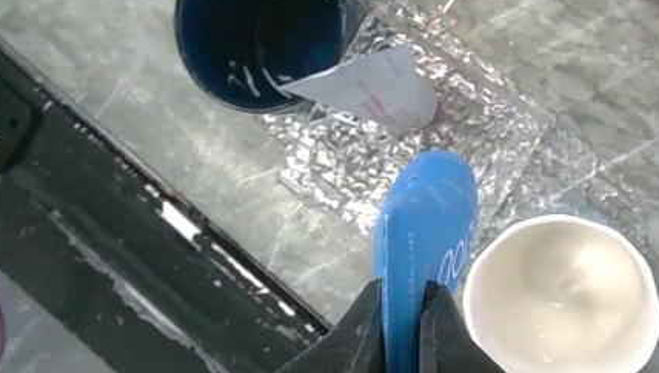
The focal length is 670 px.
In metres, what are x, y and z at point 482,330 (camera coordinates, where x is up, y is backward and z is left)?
(-0.064, -0.287, -0.068)

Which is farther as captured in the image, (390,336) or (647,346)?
(647,346)

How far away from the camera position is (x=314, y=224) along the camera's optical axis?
1.401 ft

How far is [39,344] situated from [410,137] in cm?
30.0

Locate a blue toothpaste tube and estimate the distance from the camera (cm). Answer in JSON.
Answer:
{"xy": [425, 211], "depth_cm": 12.9}

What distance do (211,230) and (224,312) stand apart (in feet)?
0.177

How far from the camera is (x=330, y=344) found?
104 millimetres

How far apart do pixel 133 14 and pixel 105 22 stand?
0.068ft

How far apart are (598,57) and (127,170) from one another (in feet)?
1.010

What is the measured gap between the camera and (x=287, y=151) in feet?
1.409

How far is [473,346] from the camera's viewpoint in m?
0.098

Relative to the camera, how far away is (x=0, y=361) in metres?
0.505

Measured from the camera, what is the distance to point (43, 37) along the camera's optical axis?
0.481m

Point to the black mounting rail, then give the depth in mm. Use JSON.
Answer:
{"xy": [76, 184], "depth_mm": 478}

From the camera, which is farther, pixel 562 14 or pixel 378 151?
pixel 378 151

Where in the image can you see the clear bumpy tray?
(493, 137)

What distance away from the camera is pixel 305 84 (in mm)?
253

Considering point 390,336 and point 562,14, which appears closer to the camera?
point 390,336

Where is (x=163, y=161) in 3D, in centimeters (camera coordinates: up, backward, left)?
(1.6, -45.8, 10.5)

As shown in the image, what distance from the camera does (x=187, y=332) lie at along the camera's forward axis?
45.7 centimetres
